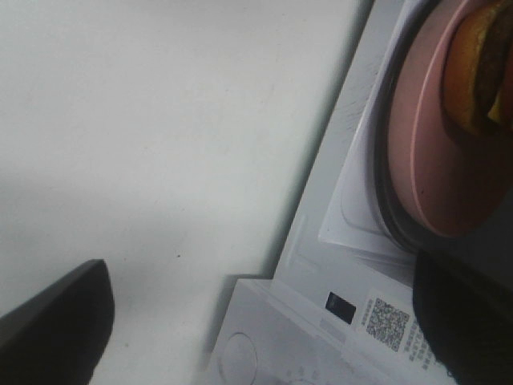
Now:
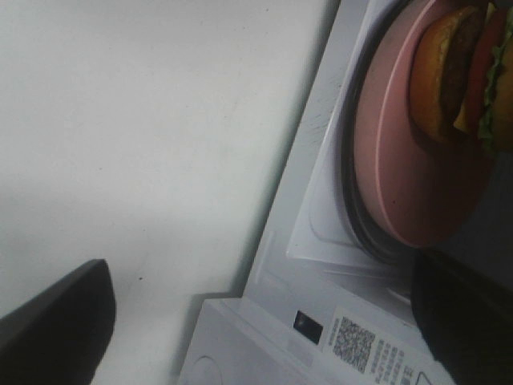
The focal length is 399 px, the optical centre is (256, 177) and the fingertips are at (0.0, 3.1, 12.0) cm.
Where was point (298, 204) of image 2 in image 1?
[331, 190]
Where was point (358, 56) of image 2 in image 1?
[395, 44]
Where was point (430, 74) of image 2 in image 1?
[466, 64]
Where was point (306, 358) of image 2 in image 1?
[339, 337]
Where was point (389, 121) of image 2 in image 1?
[426, 109]
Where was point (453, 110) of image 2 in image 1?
[487, 100]
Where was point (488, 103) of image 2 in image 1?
out of view
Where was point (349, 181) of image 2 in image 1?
[382, 169]
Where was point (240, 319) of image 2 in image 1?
[273, 298]
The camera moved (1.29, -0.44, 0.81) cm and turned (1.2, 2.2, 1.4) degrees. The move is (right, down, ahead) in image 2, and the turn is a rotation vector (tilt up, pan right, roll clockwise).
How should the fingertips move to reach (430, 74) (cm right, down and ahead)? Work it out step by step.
Same point in image 1: (466, 64)
Lens distortion: small, but the point shifts too little to triangulate reliably
Depth by eye: about 29.4 cm
Right of the camera: about 12.7 cm
Down from the camera: about -7.5 cm
Offset = (right, down, depth) - fingertips = (12.7, -7.5, 29.4) - (0.0, 3.1, 12.0) = (12.7, -10.6, 17.4) cm
Is that point where the fingertips would close? no
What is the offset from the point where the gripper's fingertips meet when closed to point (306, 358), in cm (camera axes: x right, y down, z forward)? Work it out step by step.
Same point in image 1: (339, 337)
Lens distortion: small
Corrected for the turn = (339, 337) rotated by (-1.2, -2.2, -1.4) degrees = (328, 344)
Parallax in x = 328 - 306 = 22 px
Pixels from centre = 328 - 256 = 72 px
Depth = (focal length * move right - pixels from centre * move ahead) / parallax = (399 * 1.29 - 72 * 0.81) / 22 = (514.71 - 58.32) / 22 = 456.39 / 22 = 20.7 cm
Right of the camera = (x - centre x) * depth / focal length = (306 - 256) * 20.7 / 399 = 2.6 cm
Down from the camera = (y - centre y) * depth / focal length = (358 - 177) * 20.7 / 399 = 9.4 cm
Offset = (right, down, depth) - fingertips = (2.6, 9.4, 20.7) - (0.0, 3.1, 12.0) = (2.6, 6.3, 8.7) cm
Is that point where the fingertips would close? no
